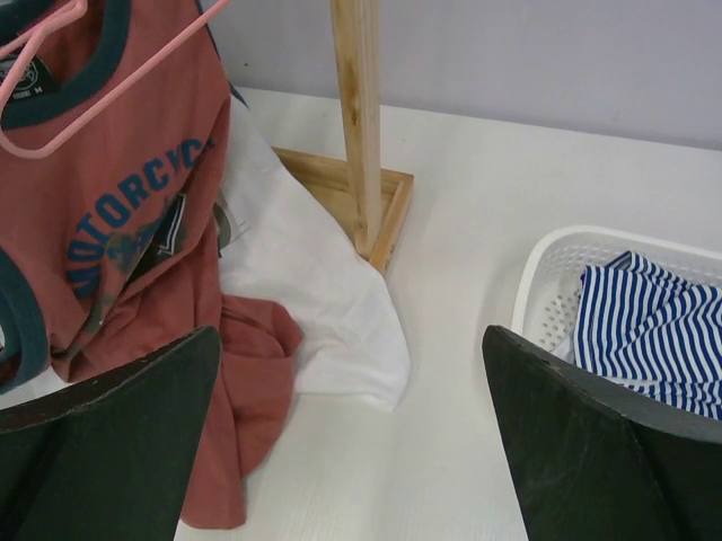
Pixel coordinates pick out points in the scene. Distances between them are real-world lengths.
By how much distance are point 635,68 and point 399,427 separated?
56.3 cm

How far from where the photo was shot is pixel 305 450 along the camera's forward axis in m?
0.461

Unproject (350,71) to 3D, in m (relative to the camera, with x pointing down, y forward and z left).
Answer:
(-0.142, 0.308, 0.008)

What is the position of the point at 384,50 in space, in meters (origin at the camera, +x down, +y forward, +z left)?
(-0.339, 0.664, -0.035)

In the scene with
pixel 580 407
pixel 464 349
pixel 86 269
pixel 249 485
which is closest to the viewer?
pixel 580 407

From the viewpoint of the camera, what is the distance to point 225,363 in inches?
16.76

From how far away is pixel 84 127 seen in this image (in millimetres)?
349

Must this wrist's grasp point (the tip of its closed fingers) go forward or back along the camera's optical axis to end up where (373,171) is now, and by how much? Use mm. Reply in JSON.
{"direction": "forward", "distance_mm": 272}

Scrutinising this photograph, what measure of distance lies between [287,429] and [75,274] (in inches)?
10.04

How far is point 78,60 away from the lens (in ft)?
1.099

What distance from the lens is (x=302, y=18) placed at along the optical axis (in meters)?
0.653

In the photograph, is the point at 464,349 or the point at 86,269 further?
the point at 464,349

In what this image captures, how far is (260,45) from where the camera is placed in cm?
71.3

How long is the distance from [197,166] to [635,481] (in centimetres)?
43.8

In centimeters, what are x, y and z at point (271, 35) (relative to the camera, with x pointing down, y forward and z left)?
(-37.7, 69.2, 14.1)

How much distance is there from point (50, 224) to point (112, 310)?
0.331 feet

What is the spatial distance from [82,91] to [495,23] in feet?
1.674

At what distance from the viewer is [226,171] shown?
0.513 m

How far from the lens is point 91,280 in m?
0.383

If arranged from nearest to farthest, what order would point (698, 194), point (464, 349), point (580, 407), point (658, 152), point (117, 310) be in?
point (580, 407) < point (117, 310) < point (464, 349) < point (698, 194) < point (658, 152)

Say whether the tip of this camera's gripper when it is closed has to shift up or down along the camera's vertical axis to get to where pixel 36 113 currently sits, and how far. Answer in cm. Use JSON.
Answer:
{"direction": "up", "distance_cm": 13.4}

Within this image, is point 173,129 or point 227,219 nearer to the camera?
point 173,129

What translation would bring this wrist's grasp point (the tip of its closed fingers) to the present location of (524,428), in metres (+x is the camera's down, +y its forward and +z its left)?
(0.020, -0.034, -0.046)

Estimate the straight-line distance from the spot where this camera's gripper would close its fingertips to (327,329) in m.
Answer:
0.331

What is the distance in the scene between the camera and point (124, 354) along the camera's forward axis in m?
0.413

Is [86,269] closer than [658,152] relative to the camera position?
Yes

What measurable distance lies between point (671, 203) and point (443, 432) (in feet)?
1.486
